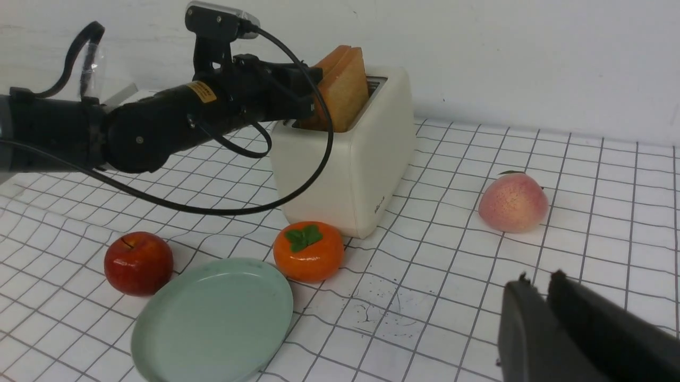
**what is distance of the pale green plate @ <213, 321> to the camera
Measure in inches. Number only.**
22.6

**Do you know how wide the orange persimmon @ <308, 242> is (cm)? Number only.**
8.6

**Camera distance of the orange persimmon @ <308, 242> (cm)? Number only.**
57.8

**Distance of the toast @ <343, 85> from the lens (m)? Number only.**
0.561

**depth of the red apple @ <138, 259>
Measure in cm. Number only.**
58.5

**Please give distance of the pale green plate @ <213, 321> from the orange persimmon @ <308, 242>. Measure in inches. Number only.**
5.7

